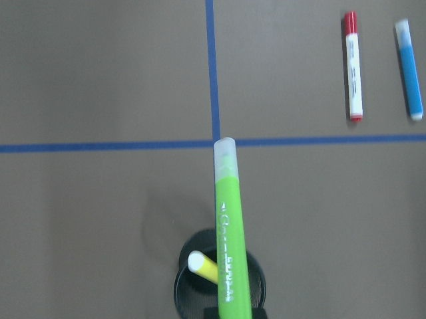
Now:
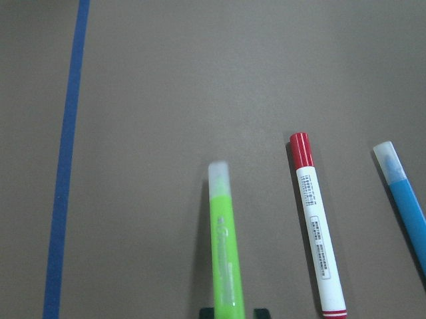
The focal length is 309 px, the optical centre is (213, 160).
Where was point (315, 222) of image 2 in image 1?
[353, 68]
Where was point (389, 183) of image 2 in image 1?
[400, 48]
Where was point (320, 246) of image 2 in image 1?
[354, 81]
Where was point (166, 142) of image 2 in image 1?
[266, 15]
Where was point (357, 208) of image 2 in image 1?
[377, 62]
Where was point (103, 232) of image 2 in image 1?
[234, 69]
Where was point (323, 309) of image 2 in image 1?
[350, 113]
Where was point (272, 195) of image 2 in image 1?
[329, 52]
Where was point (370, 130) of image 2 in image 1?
[396, 11]
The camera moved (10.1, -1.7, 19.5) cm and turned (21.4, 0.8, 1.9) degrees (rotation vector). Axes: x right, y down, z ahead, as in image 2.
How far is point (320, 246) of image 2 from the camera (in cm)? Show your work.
In image 1: (354, 81)
Lens distortion: small
Corrected for the turn = (354, 81) rotated by (-21.4, -0.8, -1.9) degrees = (344, 194)
Parallax in y = 194 - 246 = -52 px
Pixels from centre = 194 - 160 = 34 px
Depth = (focal length · move down - pixels from centre · move ahead) / parallax = (309 · (-1.7) - 34 · 19.5) / (-52) = (-525.3 - 663) / (-52) = -1188.3 / (-52) = 22.9 cm
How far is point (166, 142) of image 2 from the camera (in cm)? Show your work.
In image 1: (266, 15)
Lens distortion: small
Corrected for the turn = (266, 15) rotated by (-21.4, -0.8, -1.9) degrees = (254, 139)
Parallax in x = 254 - 166 = 88 px
Pixels from centre = 254 - 213 = 41 px
Depth = (focal length · move right - pixels from centre · move ahead) / parallax = (309 · 10.1 - 41 · 19.5) / 88 = (3120.9 - 799.5) / 88 = 2321.4 / 88 = 26.4 cm
